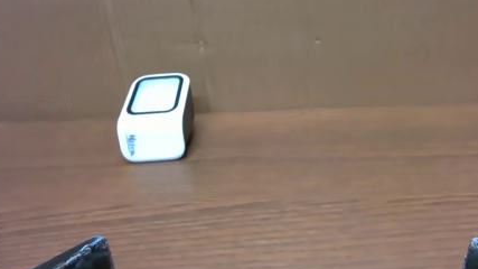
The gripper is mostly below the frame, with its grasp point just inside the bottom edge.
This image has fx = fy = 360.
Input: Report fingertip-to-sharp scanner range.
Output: 435 millimeters
